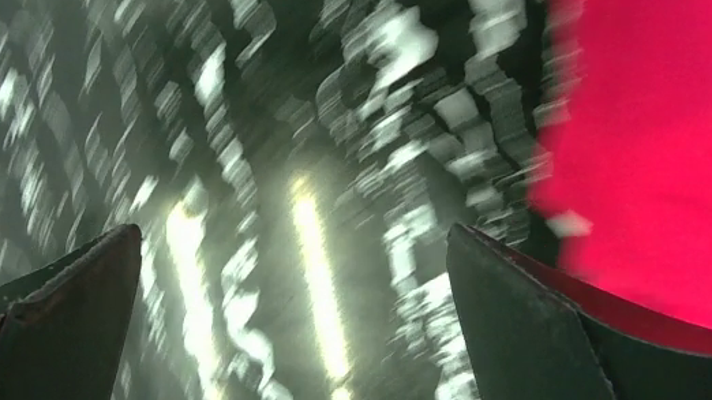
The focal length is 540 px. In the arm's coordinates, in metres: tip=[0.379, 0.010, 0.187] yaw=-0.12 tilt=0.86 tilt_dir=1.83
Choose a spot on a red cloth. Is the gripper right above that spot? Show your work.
Red cloth: at (640, 149)
Spot straight below the gripper: (413, 175)
Gap right in the picture ≈ 0.106 m
Gap up in the picture ≈ 0.018 m
Picture right, in the arm's axes = (cos(yaw), sin(yaw)) = (cos(-0.12), sin(-0.12)) = (0.993, -0.120)
Picture up, in the arm's axes = (-sin(yaw), cos(yaw)) = (0.120, 0.993)
Move = gap right × picture right + gap up × picture up = 0.106 × (0.993, -0.120) + 0.018 × (0.120, 0.993) = (0.107, 0.005) m
New position = tip + move = (0.379, 0.010) + (0.107, 0.005) = (0.486, 0.015) m
Distance to move = √(0.107² + 0.005²) = 0.107 m
Lined up (within 0.02 m)? 0.107 ≥ 0.02, so no
